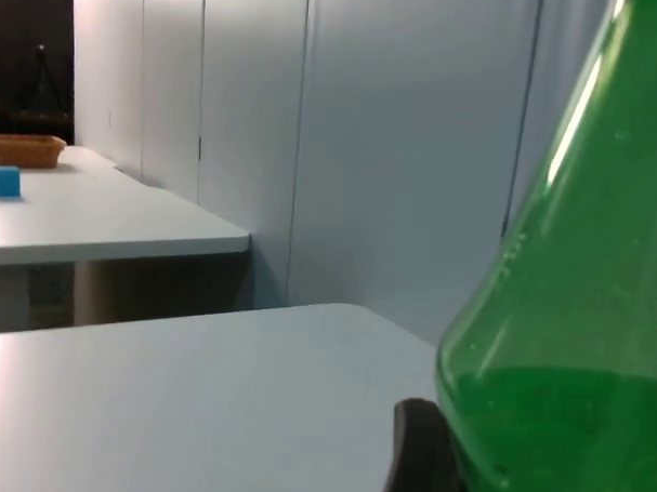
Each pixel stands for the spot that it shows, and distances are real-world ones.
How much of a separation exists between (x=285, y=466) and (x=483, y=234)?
0.28 metres

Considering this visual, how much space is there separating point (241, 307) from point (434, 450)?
0.99 metres

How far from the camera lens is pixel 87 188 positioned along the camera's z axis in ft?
4.39

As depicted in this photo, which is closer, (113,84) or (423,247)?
(423,247)

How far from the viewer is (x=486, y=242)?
1.909 feet

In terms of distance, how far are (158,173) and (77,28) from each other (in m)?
0.87

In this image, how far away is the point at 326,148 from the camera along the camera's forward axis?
81.1cm

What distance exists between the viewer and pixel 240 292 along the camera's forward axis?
1068 millimetres

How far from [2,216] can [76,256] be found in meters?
0.20

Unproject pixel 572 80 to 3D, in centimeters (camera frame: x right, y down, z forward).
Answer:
(17.9, -12.2, 49.5)

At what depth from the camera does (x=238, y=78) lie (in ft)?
3.37

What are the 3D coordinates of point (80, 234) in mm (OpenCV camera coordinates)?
(-357, -17, 955)

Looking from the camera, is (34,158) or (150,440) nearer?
(150,440)

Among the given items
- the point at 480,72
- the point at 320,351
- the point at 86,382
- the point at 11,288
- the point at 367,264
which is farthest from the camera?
the point at 11,288

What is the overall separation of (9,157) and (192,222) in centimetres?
71.9

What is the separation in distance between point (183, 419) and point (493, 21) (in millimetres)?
404

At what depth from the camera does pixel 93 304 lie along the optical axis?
1.43 meters

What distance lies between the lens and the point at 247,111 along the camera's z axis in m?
1.01

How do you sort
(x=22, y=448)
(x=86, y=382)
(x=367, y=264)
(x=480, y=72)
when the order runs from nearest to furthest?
(x=22, y=448) → (x=86, y=382) → (x=480, y=72) → (x=367, y=264)

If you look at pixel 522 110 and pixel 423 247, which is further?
pixel 423 247

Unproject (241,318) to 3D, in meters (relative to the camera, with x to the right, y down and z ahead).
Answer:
(-0.090, 0.076, 0.684)

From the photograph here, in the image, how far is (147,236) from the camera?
972mm

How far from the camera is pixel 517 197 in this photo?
1.799 feet
